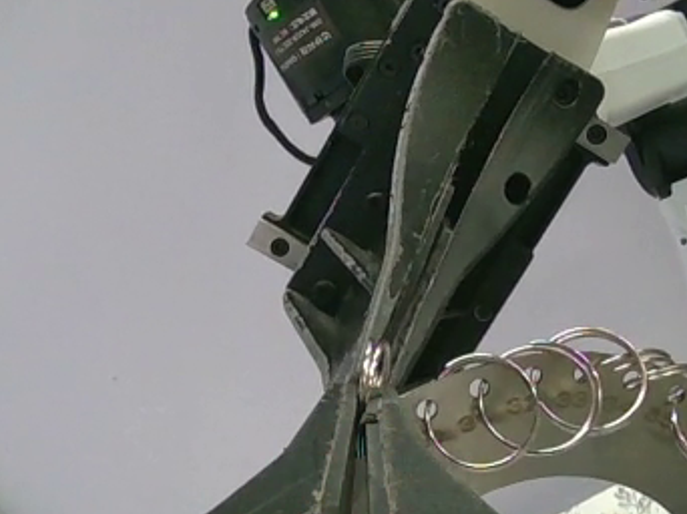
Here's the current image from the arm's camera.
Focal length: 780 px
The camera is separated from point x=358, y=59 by 298 mm.
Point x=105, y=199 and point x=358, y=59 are 573 mm apart.
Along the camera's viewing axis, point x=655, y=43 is 477 mm out.
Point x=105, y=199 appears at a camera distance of 814 mm.
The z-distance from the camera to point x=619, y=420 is 157 mm.
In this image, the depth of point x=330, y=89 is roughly 306 mm.
